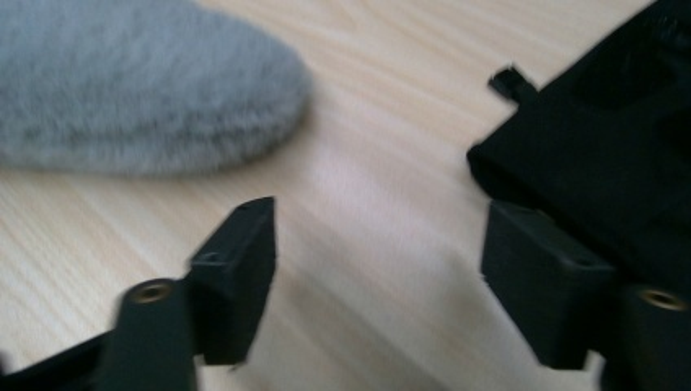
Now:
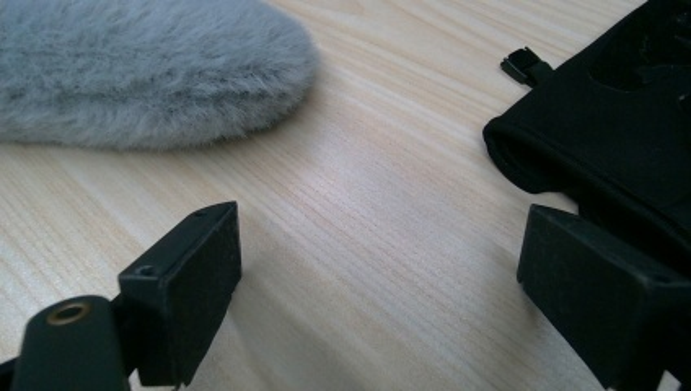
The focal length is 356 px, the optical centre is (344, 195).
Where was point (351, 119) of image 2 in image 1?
[342, 141]
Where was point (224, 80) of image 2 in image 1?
[220, 120]
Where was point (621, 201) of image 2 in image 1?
[589, 228]
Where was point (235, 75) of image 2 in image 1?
[231, 115]
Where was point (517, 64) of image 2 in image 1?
[503, 83]
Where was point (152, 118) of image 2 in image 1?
[156, 155]
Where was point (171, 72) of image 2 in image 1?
[172, 115]
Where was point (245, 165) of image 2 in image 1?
[244, 188]
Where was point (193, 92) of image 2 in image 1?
[192, 132]
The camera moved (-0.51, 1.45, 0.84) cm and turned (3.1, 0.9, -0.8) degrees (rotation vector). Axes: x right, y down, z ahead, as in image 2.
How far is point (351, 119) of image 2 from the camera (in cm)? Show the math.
In image 1: (342, 141)
Lens distortion: small
Corrected for the turn = (342, 141) rotated by (-3.1, -0.9, 0.8) degrees = (337, 160)
Shift in y = 160 - 119 = 41 px
Pixels from centre = 160 - 195 = -35 px
Depth = (focal length * move down - pixels from centre * move ahead) / shift = (356 * 1.45 - (-35) * 0.84) / 41 = (516.2 - (-29.4)) / 41 = 545.6 / 41 = 13.3 cm
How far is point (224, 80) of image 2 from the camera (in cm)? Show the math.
In image 1: (220, 120)
Lens distortion: small
Corrected for the turn = (220, 120) rotated by (-3.1, -0.9, 0.8) degrees = (216, 138)
Shift in y = 138 - 80 = 58 px
Pixels from centre = 138 - 195 = -57 px
Depth = (focal length * move down - pixels from centre * move ahead) / shift = (356 * 1.45 - (-57) * 0.84) / 58 = (516.2 - (-47.88)) / 58 = 564.08 / 58 = 9.7 cm
